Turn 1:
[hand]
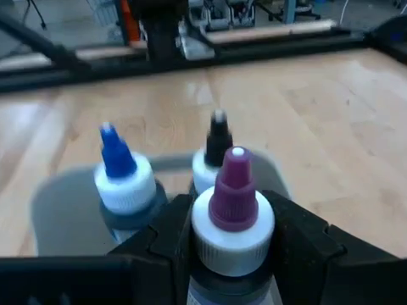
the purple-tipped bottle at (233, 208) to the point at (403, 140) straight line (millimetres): 289
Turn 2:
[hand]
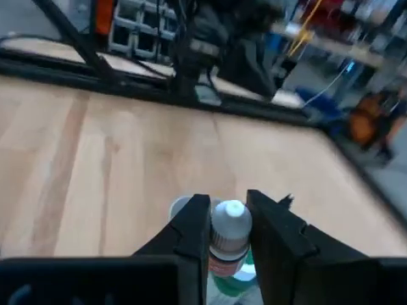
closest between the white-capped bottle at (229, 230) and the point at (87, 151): white-capped bottle at (229, 230)
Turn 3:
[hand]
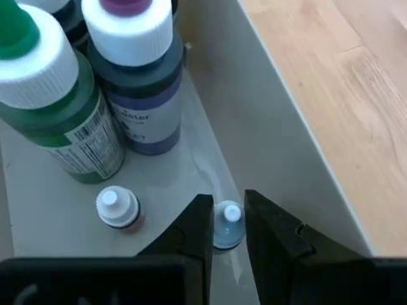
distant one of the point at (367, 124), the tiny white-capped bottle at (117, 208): point at (367, 124)
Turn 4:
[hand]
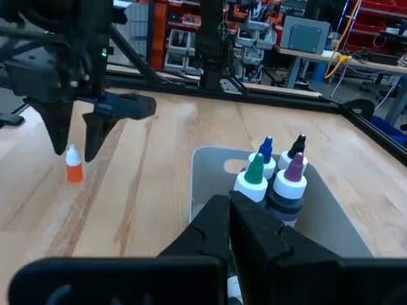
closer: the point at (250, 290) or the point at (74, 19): point at (250, 290)
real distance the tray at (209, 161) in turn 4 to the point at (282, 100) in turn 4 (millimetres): 474
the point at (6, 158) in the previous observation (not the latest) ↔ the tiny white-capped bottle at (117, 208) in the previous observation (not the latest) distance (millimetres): 91
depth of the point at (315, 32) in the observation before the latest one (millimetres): 224
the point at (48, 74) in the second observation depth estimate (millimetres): 472
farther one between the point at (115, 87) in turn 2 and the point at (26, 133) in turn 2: point at (115, 87) in turn 2
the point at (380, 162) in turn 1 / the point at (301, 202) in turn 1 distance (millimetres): 96
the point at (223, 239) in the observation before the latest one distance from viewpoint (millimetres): 100
